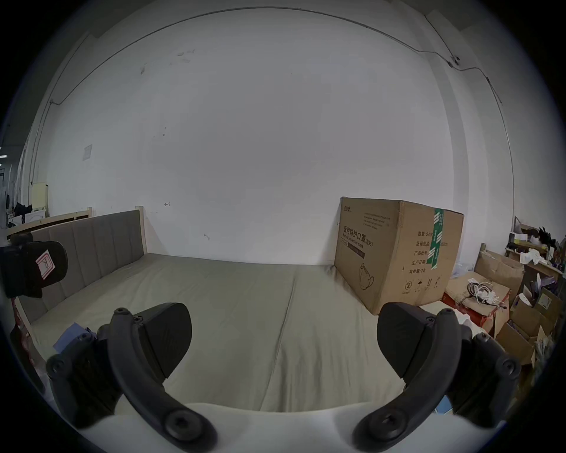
<question>Depth of the spot at pixel <281, 200> from the viewer?
(A) 109.2 cm
(B) 212.9 cm
(C) 56.0 cm</question>
<answer>(A) 109.2 cm</answer>
<question>Taking depth into account, what's the distance between the spot at pixel <247, 263> and the spot at pixel <240, 260>?
(A) 5.6 cm
(B) 12.3 cm
(C) 8.3 cm
(D) 18.2 cm</question>
<answer>(A) 5.6 cm</answer>
<question>What distance separates the spot at pixel <314, 222> from the camera?
(A) 54.2 cm
(B) 78.4 cm
(C) 113.2 cm</question>
<answer>(C) 113.2 cm</answer>
<question>How far is the spot at pixel <236, 170> from the spot at pixel <322, 155>?
(A) 58.6 cm
(B) 128.3 cm
(C) 26.8 cm</question>
<answer>(A) 58.6 cm</answer>
